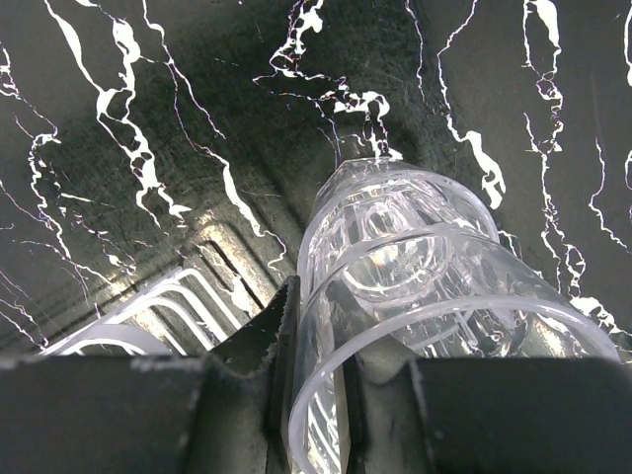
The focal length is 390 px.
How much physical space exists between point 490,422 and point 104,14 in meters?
0.248

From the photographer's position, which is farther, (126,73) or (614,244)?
(614,244)

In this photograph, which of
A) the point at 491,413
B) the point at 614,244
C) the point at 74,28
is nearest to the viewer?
the point at 491,413

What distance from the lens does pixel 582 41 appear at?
0.210m

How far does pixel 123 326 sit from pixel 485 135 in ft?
0.695

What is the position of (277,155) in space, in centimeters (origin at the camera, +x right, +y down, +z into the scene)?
(-2.5, -5.0, 22.8)

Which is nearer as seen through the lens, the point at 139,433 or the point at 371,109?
the point at 139,433

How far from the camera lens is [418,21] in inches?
8.03

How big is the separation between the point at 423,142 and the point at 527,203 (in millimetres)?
80

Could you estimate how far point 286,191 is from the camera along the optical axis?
0.775ft

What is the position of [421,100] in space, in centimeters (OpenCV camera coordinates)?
(5.8, -8.0, 21.9)

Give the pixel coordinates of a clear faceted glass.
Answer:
(414,266)

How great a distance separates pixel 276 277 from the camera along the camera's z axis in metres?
0.258

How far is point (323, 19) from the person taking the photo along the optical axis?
0.203 meters

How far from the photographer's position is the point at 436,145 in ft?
0.750

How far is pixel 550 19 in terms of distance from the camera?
205 millimetres

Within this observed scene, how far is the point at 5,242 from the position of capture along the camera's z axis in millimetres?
244

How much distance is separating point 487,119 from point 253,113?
0.444ft
